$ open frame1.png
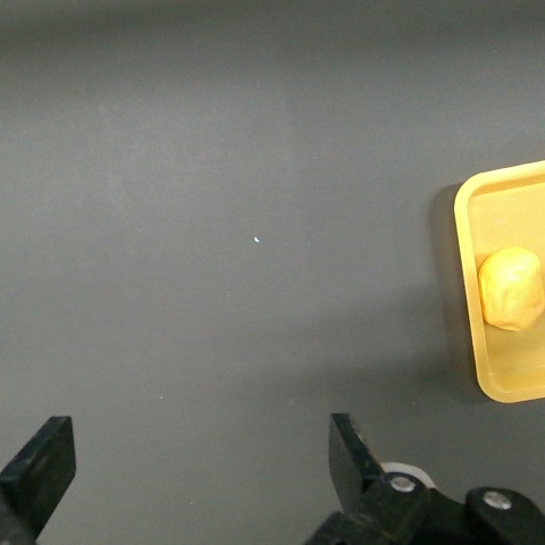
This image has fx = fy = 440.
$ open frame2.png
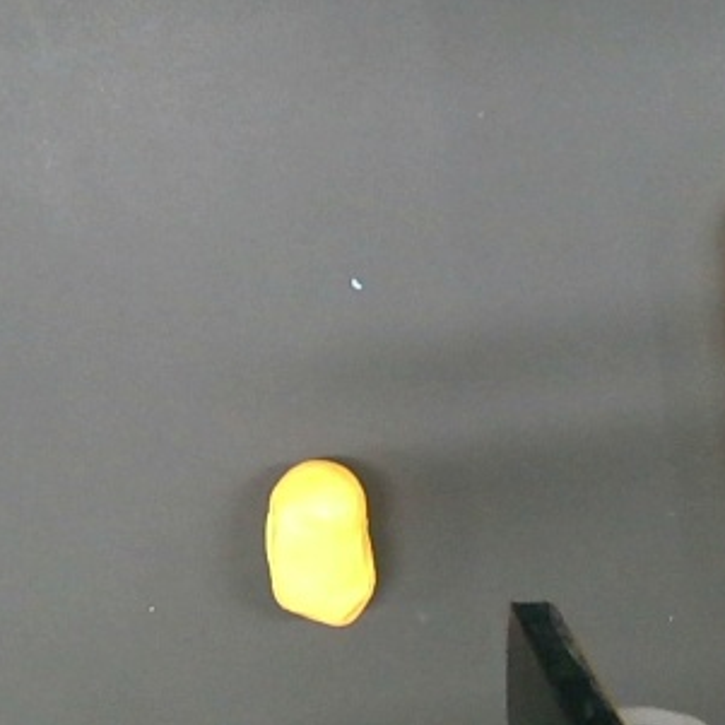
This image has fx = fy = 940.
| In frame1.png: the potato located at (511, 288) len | 9cm |
